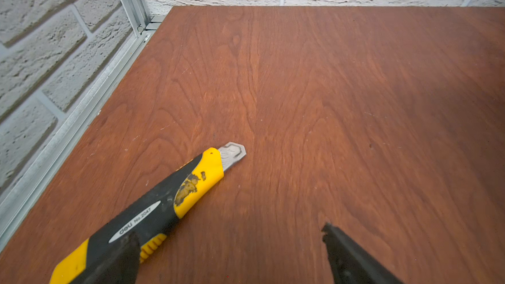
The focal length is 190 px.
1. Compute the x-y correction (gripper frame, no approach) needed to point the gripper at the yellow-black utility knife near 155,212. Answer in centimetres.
It's 5.7 cm to the left and 2.7 cm down in the gripper's frame.
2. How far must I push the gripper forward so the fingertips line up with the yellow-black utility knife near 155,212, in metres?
The yellow-black utility knife near 155,212: 0.036 m.
